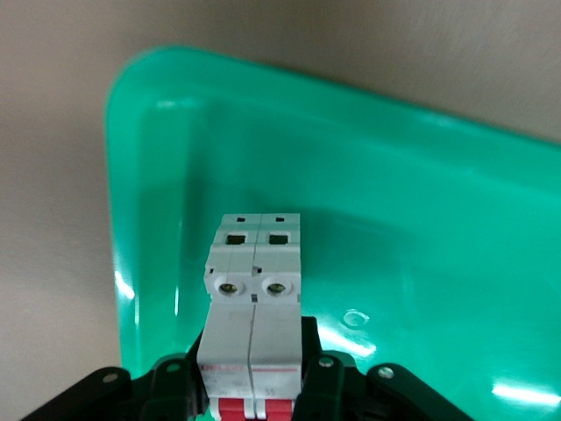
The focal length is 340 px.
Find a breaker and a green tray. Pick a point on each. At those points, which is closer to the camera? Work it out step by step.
Breaker: pixel (250, 350), depth ~ 11.8 cm
Green tray: pixel (429, 210), depth ~ 16.5 cm
Comparison: 11.8 < 16.5
Closer: breaker
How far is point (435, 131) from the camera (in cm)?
12.6
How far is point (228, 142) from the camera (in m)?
0.164
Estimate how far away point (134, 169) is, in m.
0.149
